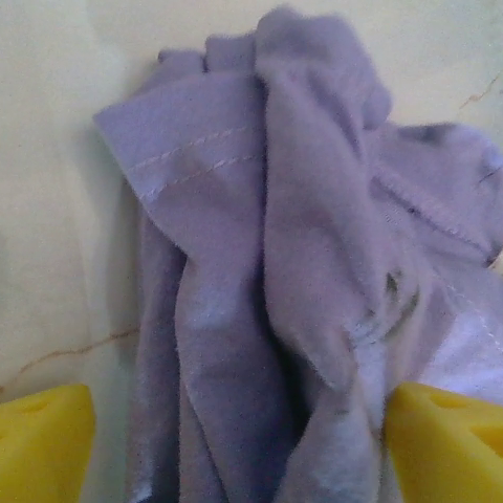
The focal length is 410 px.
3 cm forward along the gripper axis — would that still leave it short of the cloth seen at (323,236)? No
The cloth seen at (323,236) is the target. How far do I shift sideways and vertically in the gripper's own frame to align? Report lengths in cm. 1.8 cm to the right; 3.6 cm up
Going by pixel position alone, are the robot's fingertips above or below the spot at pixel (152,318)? Below
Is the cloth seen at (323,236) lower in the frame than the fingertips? No
